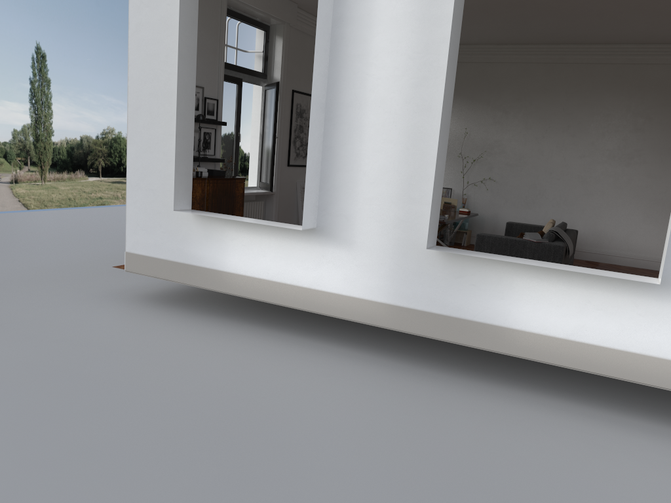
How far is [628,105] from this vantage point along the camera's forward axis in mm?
10594

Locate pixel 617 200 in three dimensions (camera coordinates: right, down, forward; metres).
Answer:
(5.28, -1.19, 10.88)

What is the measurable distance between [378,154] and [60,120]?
6837 mm

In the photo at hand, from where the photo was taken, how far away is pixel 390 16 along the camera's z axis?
17.5 ft

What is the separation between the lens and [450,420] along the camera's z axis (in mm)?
4732

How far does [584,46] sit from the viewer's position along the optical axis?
35.3 feet

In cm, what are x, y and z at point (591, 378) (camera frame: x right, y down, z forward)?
(262, 118, 595)

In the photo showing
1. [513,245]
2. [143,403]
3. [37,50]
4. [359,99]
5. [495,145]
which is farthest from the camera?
[495,145]

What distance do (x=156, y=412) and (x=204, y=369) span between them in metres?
0.93

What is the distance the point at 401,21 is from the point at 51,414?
440 centimetres

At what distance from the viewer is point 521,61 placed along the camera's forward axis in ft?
37.0

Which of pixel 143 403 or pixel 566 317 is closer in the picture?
pixel 143 403

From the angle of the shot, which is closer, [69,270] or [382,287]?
[382,287]

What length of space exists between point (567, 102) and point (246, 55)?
6.10 m

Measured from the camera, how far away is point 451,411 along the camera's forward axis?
193 inches

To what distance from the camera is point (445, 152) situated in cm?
526

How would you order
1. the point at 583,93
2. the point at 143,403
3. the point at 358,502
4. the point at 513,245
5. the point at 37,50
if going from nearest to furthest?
the point at 358,502, the point at 143,403, the point at 513,245, the point at 37,50, the point at 583,93

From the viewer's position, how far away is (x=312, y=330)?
6.78m

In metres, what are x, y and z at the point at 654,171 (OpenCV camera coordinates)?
(5.79, -1.69, 10.55)

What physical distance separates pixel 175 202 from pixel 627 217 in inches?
333

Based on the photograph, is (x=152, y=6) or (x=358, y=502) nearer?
(x=358, y=502)

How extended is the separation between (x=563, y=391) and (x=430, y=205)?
2186 millimetres

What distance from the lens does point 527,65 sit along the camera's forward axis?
11.3m
